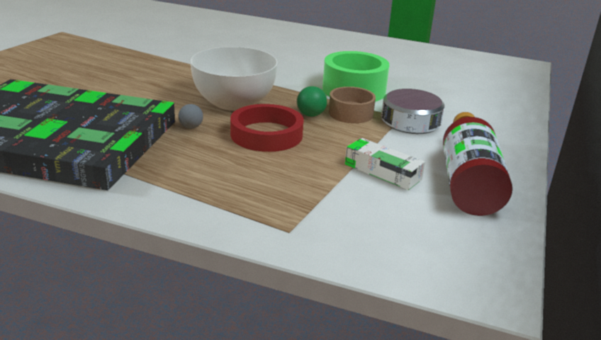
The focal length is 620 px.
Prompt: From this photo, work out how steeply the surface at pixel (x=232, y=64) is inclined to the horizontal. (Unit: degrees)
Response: 74 degrees

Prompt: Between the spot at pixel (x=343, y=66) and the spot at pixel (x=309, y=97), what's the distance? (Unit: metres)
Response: 0.164 meters

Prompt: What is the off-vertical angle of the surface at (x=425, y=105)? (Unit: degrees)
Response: 90 degrees

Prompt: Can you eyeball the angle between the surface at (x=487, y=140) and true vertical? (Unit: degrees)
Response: 75 degrees

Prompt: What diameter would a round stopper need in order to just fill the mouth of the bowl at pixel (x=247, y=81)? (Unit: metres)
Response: 0.119 meters

